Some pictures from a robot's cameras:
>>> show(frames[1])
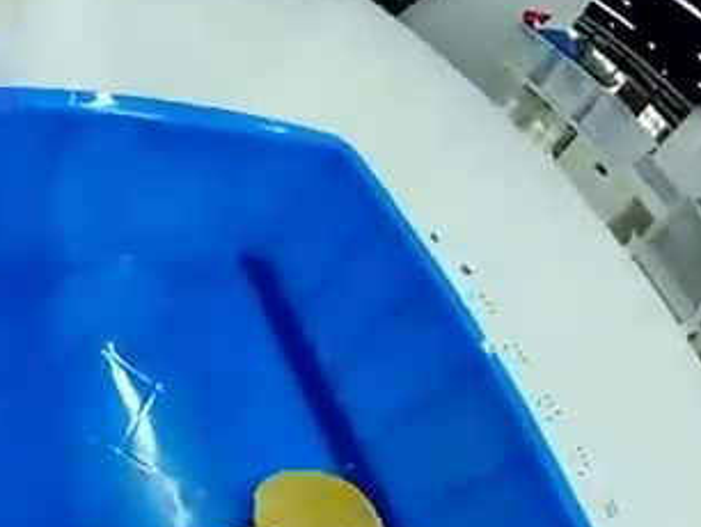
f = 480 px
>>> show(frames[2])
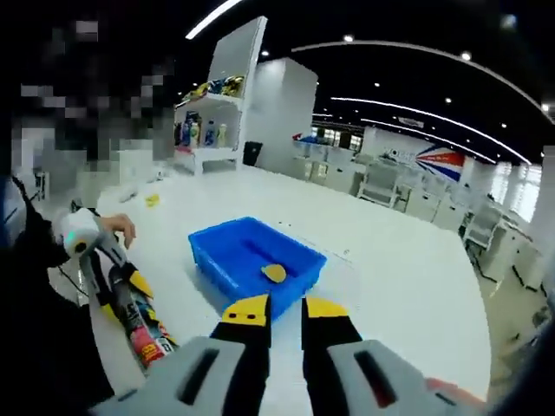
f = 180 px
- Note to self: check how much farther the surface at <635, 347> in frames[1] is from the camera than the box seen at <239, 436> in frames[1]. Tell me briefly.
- The surface at <635, 347> in frames[1] is 31.8 cm farther back.
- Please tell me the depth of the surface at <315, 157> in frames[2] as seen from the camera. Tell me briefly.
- It's 268.3 cm away.
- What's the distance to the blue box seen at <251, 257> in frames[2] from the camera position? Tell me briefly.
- It's about 41.3 cm away.
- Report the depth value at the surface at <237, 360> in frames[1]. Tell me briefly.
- That's 18.9 cm.
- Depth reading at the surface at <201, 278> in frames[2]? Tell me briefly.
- Roughly 32.8 cm from the viewpoint.
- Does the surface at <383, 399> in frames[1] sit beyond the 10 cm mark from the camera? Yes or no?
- yes
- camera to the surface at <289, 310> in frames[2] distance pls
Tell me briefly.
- Maybe 28.9 cm.
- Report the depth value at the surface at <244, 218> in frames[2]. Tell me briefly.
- I'd estimate 43.7 cm.
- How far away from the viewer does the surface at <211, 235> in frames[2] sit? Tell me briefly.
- Somewhere near 37.2 cm.
